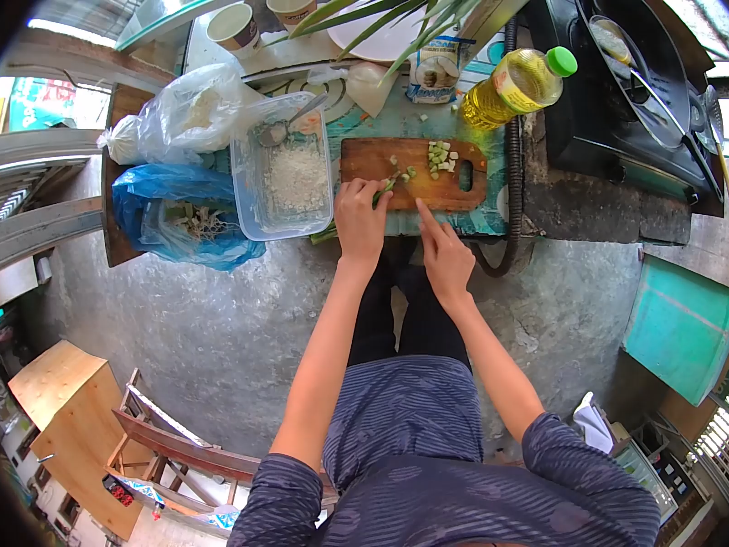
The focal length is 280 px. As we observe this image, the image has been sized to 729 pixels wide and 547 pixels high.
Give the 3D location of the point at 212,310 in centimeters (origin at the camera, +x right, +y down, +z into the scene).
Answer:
(-87.3, 21.1, 142.3)

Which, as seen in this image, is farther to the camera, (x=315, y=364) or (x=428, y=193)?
(x=428, y=193)

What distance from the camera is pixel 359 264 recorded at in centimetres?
35.5

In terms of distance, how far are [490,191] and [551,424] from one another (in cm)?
37.8

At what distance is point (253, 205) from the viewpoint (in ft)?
1.31

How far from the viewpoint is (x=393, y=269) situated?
1236 millimetres

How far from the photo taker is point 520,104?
0.804 ft

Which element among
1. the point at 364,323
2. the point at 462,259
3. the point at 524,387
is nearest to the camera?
the point at 524,387

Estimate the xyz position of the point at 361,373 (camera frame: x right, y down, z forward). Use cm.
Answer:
(-0.8, 19.4, 52.3)

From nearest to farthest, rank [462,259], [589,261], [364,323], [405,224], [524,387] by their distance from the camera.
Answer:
[524,387], [462,259], [405,224], [364,323], [589,261]

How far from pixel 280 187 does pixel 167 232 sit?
0.707ft

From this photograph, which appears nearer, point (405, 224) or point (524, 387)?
point (524, 387)

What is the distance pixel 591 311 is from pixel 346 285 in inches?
78.88

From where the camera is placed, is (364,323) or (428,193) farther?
(364,323)

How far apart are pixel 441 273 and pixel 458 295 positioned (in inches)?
1.74

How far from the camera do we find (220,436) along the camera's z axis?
1.77 metres

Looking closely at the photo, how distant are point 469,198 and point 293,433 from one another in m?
0.42

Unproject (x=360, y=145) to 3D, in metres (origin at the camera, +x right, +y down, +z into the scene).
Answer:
(-0.008, -0.195, 0.396)

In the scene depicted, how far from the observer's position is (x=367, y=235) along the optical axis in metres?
0.36

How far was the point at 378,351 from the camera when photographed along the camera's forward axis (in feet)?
2.09

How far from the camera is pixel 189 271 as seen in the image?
1.35 meters

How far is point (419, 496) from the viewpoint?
0.19 m

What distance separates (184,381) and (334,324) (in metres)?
2.02
